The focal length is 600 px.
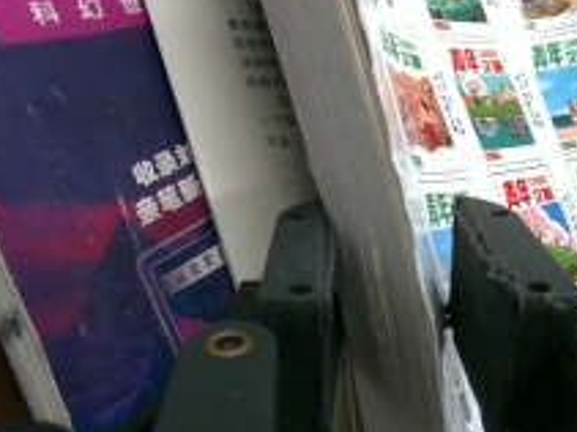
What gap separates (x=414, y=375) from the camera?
0.297 ft

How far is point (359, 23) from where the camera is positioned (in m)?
0.092

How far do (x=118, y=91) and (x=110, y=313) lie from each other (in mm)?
45

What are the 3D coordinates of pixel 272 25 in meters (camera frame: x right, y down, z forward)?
(-0.003, -0.037, 0.117)

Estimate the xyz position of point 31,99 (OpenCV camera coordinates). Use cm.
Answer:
(-4.7, -2.1, 11.3)

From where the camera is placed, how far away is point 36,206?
0.350 ft

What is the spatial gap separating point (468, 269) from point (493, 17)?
104 millimetres

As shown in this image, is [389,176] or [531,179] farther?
[531,179]

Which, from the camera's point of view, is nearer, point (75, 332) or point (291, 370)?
point (291, 370)

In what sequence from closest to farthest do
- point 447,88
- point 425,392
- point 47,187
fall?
point 425,392
point 47,187
point 447,88

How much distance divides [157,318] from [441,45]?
0.101 m

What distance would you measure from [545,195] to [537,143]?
1.5cm

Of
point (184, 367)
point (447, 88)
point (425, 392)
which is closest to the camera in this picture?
point (184, 367)

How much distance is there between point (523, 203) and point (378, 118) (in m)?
0.083

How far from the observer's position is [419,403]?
9.0 cm

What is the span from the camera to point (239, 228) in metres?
0.126

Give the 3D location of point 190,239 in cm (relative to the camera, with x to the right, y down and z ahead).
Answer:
(-1.9, 0.5, 12.1)

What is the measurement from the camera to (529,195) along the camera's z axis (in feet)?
0.514

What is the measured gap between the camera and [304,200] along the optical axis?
0.131 metres

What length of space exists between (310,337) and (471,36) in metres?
0.116

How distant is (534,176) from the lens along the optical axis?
0.159m

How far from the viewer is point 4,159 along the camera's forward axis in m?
0.106

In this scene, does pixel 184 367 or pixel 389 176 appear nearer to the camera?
pixel 184 367
